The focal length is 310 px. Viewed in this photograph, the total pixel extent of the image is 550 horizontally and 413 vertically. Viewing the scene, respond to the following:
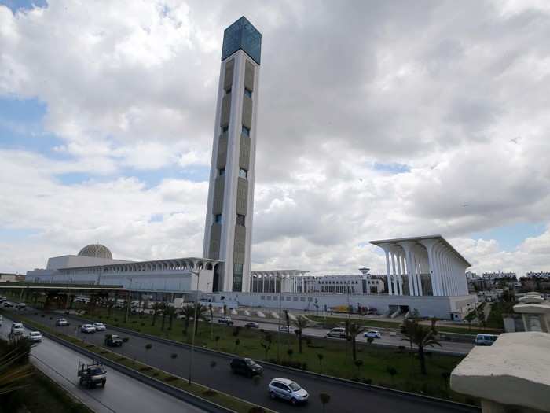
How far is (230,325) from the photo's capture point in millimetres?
56688

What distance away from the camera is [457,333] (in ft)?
146

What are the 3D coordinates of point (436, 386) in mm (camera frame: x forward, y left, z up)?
(23828, -12273, -13677)

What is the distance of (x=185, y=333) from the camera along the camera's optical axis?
4891 centimetres

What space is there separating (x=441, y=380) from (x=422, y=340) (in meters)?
3.31

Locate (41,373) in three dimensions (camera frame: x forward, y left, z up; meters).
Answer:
(25.22, 18.80, -13.40)

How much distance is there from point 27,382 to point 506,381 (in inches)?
1107

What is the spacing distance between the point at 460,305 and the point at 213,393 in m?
72.5

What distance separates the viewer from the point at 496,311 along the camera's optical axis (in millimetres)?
77875

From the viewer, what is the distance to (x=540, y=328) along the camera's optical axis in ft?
54.0

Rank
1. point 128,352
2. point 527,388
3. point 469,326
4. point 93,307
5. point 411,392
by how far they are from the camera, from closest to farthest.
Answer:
point 527,388
point 411,392
point 128,352
point 469,326
point 93,307

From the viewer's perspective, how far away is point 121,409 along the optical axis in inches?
764

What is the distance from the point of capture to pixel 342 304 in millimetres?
77625

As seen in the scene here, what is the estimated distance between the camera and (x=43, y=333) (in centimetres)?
4384

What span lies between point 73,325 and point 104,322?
5.15 meters

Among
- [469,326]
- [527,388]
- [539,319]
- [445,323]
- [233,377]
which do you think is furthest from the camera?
[445,323]

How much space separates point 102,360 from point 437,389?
2953 cm

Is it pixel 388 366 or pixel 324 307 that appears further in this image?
pixel 324 307

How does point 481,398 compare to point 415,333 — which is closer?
point 481,398

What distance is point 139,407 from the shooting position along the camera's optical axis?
19766 millimetres

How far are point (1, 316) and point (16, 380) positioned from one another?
62474mm

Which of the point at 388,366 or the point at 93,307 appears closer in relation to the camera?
the point at 388,366

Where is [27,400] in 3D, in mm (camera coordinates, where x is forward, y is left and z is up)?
(19812, 15667, -12216)
